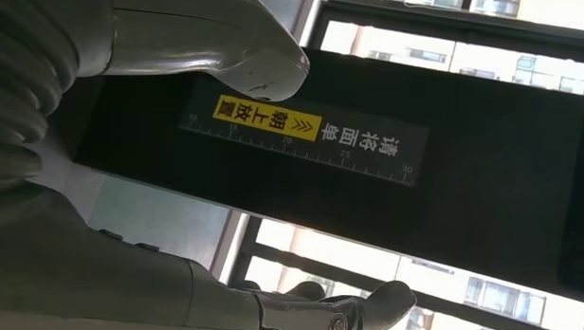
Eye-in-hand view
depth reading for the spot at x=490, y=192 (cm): 26.6
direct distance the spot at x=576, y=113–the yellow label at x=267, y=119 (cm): 21.8
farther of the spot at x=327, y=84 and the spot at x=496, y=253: spot at x=327, y=84
